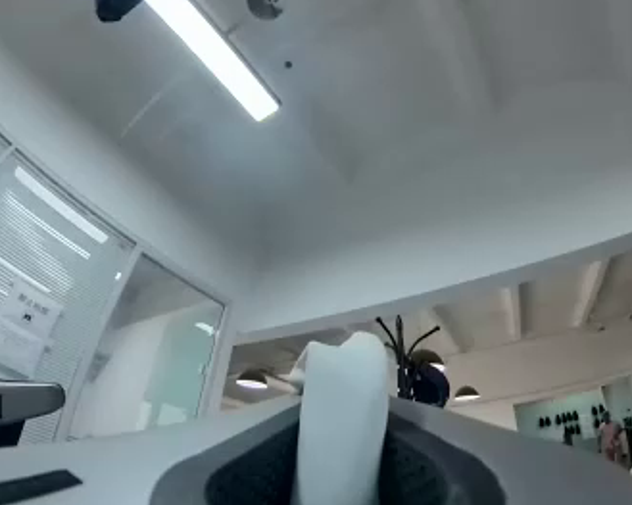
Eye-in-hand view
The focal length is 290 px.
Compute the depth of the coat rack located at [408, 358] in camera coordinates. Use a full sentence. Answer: The image puts the coat rack located at [408, 358] at a depth of 1.08 m.
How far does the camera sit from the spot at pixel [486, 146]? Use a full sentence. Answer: The image puts the spot at pixel [486, 146] at a depth of 2.09 m.
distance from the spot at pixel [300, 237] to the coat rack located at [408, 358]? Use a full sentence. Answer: The straight-line distance between the spot at pixel [300, 237] and the coat rack located at [408, 358] is 1.95 m.
